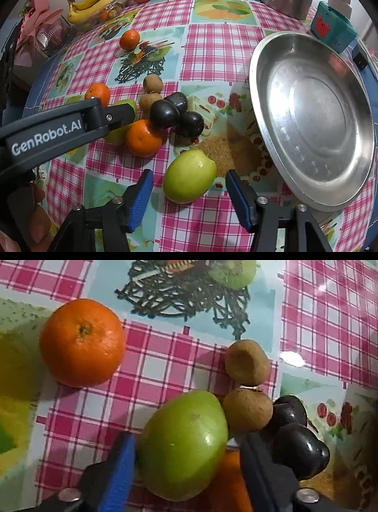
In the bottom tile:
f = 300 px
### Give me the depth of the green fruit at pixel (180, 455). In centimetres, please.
approx. 11.5 cm

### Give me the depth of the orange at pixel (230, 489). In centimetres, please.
approx. 12.4 cm

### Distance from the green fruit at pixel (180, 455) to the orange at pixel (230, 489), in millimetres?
approx. 31 mm

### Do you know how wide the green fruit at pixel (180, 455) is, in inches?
approx. 1.5 in

